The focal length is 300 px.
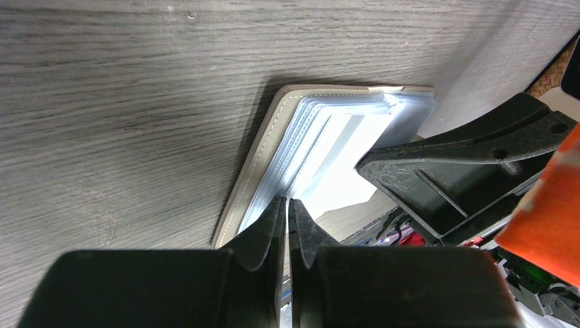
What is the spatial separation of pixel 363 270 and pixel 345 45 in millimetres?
106

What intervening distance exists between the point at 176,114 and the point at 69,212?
45mm

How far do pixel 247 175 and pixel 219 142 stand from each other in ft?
0.081

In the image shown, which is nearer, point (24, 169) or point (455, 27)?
point (24, 169)

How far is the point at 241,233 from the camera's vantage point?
94 millimetres

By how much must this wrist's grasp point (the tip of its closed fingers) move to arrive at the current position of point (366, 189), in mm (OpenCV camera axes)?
(61, 0, 73)

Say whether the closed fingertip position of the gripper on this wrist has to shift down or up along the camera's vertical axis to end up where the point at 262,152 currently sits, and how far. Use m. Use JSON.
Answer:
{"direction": "up", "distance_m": 0.023}

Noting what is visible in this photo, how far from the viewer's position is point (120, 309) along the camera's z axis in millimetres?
30

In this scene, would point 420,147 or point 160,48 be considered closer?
point 160,48

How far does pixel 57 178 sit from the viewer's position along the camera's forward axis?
81mm

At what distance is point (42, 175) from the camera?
0.255 ft

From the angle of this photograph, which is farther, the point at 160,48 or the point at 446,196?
the point at 446,196

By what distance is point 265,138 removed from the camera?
0.396 feet

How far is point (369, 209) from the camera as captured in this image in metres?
0.346

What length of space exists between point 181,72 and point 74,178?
43 millimetres

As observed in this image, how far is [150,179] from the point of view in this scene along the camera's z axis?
0.335 ft

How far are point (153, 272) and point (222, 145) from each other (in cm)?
8.5

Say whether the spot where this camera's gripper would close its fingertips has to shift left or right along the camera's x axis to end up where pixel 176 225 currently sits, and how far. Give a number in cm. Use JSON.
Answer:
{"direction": "left", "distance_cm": 4.8}

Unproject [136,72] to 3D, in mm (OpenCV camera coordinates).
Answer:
(-39, -24, 75)

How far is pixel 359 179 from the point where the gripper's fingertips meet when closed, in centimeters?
7.2

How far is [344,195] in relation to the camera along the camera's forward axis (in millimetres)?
205

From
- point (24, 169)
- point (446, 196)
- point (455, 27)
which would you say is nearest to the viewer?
point (24, 169)

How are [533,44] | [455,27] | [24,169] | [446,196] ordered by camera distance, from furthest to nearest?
[533,44] > [446,196] > [455,27] > [24,169]

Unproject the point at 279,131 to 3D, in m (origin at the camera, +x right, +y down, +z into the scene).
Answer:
(-0.004, -0.014, 0.122)

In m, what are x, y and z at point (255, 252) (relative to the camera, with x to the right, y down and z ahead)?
(-0.009, 0.023, 0.077)

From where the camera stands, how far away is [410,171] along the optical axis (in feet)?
0.602

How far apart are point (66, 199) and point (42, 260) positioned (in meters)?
0.029
